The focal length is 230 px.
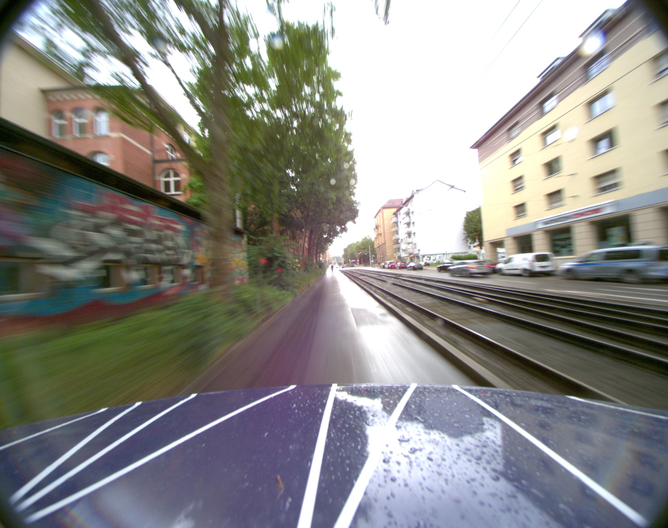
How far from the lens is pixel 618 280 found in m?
12.2

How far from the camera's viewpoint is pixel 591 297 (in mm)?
8402

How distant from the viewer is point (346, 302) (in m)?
9.77

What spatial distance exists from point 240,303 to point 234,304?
15 cm

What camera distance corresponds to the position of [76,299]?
597cm

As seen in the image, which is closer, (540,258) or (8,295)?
(8,295)

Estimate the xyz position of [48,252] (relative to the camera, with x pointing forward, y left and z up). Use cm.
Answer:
(548, 670, 33)

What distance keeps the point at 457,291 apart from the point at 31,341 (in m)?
13.6

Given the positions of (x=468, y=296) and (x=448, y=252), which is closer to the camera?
(x=468, y=296)

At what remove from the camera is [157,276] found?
28.7 feet

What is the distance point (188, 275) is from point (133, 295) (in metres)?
2.97

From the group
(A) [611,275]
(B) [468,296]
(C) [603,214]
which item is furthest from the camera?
(C) [603,214]

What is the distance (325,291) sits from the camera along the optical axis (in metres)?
14.9

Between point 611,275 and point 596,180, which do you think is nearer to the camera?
point 611,275

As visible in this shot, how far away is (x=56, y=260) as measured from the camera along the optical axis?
5625mm

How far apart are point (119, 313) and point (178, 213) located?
6595 mm

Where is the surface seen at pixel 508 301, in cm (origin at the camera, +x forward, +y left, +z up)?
(804, -594, -119)

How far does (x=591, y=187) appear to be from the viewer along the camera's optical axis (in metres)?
17.3

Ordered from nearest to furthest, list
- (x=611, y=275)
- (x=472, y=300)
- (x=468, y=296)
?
1. (x=472, y=300)
2. (x=468, y=296)
3. (x=611, y=275)

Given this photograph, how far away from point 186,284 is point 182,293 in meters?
0.51

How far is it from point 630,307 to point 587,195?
662 inches

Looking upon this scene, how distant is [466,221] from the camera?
54.0 m

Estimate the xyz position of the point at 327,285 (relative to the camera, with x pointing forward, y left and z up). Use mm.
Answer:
(19242, 653, -1549)
